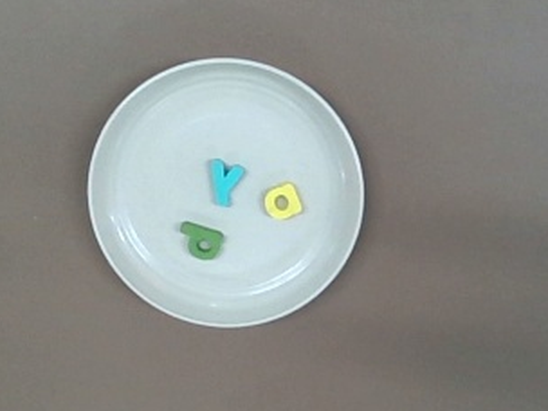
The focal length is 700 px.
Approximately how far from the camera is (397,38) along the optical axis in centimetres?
49.9

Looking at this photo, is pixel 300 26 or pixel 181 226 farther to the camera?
pixel 181 226

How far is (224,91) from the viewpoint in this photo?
50.3 centimetres

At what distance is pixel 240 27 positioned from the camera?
0.498m

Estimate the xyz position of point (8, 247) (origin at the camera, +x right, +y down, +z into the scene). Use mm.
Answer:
(-208, 33, 539)

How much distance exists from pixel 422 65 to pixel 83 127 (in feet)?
0.818

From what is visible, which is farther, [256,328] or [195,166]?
[256,328]

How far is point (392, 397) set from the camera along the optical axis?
22.31 inches

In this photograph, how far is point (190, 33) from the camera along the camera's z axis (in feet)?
1.638

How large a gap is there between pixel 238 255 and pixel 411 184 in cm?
14.1

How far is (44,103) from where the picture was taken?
1.678 ft

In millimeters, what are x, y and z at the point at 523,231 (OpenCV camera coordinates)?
(189, 20, 532)

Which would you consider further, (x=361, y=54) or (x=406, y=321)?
(x=406, y=321)

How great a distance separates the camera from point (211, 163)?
51.6cm

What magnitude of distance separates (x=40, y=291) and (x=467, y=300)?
0.337m

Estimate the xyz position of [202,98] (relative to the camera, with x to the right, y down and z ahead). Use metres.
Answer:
(-0.051, -0.076, 0.505)

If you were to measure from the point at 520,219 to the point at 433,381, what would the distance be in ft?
0.484

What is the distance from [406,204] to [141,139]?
0.202 m

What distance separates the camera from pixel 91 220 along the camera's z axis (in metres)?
0.533

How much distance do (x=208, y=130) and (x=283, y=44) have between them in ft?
0.268

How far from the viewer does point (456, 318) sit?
55.0cm
